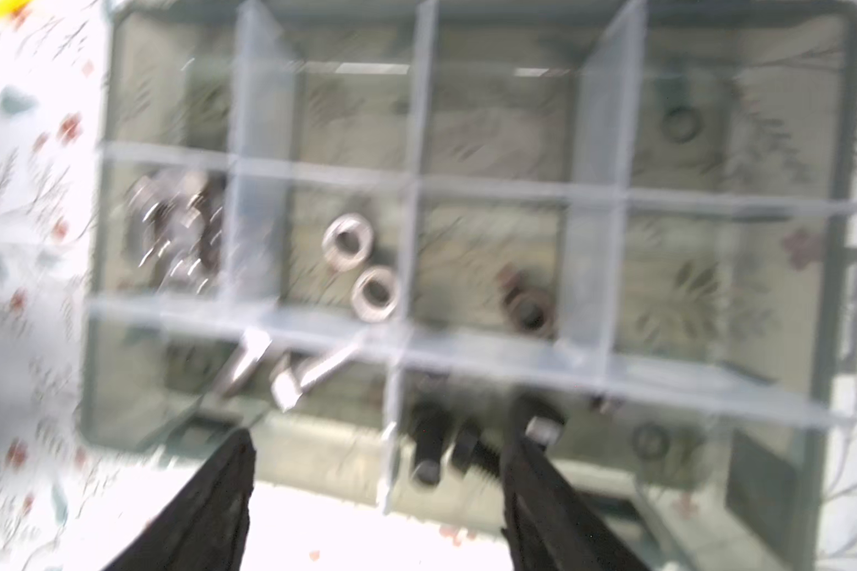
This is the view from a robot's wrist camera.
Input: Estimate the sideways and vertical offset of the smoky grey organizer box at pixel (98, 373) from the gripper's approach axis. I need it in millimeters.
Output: 133 millimeters to the left, 48 millimeters down
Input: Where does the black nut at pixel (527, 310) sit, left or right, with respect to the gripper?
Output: Right
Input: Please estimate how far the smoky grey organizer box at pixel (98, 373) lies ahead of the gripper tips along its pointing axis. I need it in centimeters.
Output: 7.2 centimeters
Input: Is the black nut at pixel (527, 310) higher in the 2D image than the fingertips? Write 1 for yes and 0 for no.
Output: 1
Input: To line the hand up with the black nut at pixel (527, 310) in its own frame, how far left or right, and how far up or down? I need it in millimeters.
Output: 76 millimeters to the right, 25 millimeters down
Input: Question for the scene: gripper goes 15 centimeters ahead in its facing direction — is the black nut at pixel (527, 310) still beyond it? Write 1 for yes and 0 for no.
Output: 0
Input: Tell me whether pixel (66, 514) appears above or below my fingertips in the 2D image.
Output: Below
